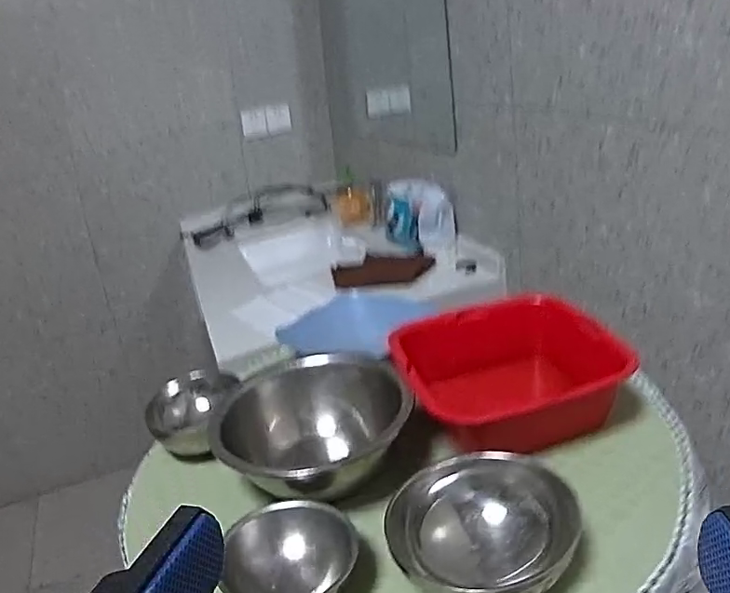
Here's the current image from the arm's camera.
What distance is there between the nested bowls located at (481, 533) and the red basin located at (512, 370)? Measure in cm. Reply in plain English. About 30.4 centimetres.
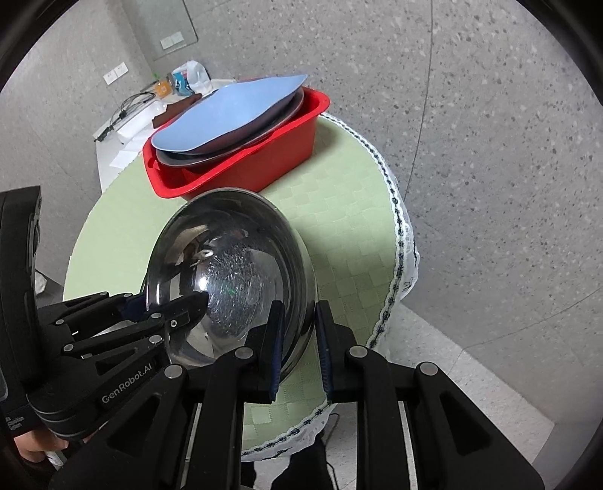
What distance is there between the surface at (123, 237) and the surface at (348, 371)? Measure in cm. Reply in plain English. About 37.1 centimetres.
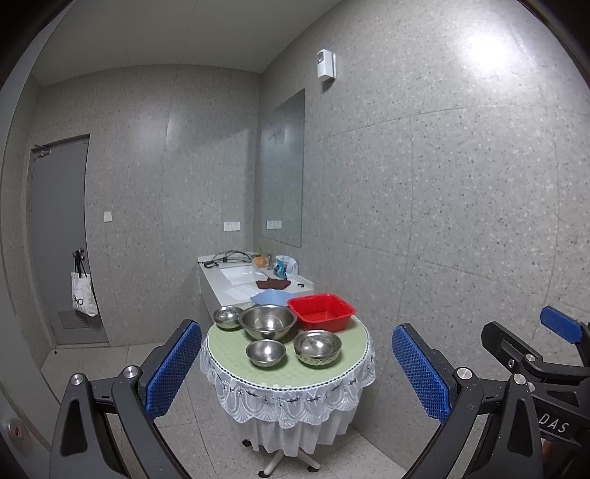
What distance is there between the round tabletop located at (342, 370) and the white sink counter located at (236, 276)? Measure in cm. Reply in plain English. About 127.6 centimetres.
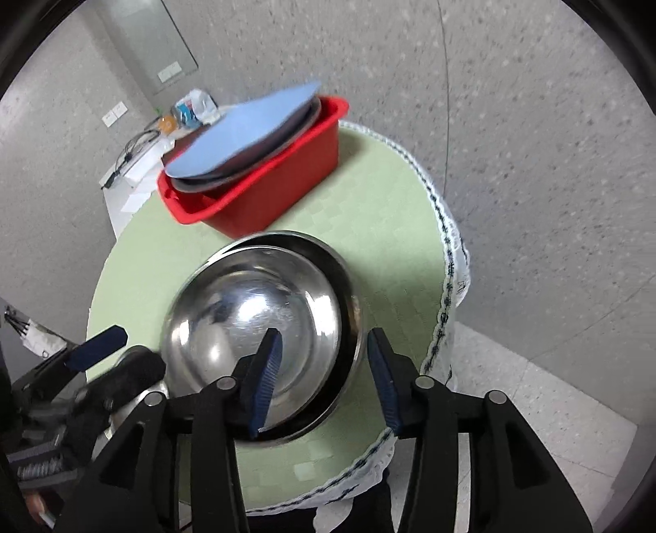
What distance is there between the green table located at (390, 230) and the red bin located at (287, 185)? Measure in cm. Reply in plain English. About 11.1 centimetres.
